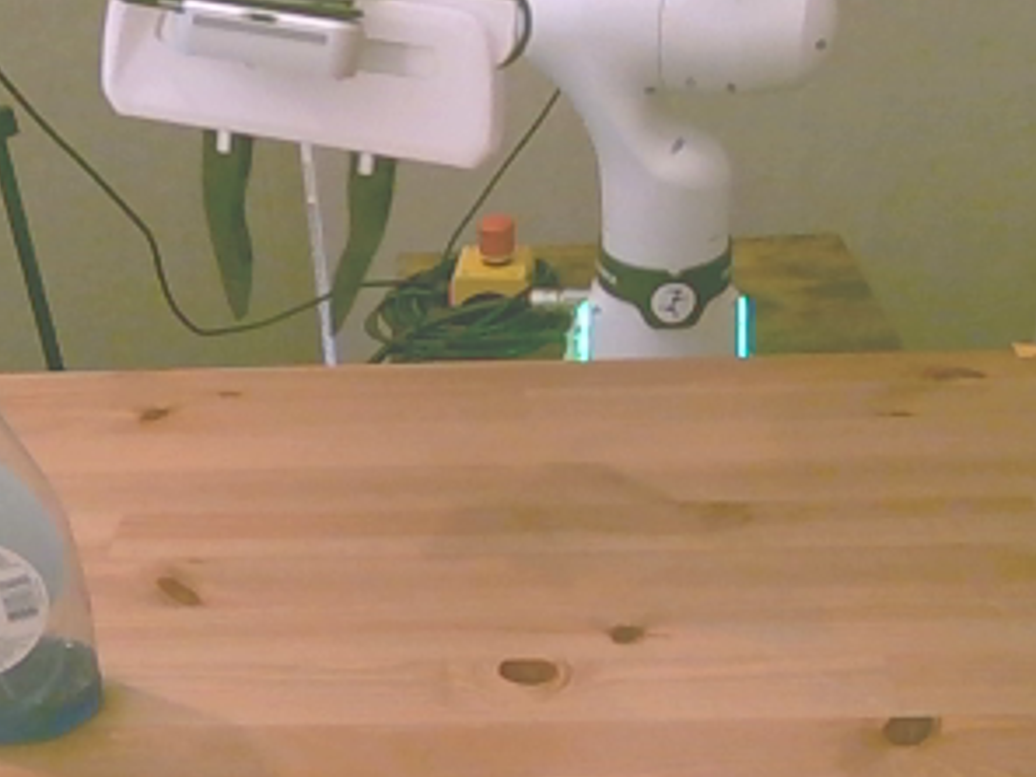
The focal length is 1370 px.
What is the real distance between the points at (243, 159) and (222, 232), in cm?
3.9
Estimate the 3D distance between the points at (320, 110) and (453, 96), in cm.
6.6
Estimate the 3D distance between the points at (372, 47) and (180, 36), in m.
0.096
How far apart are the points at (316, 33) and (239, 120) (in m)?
0.058
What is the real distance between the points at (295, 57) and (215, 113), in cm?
5.1
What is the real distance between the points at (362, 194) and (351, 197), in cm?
0.6
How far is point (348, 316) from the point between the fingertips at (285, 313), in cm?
4.0
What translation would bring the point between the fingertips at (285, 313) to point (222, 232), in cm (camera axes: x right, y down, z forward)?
-3.0, -3.9, -2.2
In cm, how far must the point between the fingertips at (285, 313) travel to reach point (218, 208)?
6.5
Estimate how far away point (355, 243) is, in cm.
69.4
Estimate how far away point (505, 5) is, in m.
0.643
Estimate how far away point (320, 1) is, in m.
0.636
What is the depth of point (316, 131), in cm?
66.9
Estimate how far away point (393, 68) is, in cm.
65.1
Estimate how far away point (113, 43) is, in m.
0.669
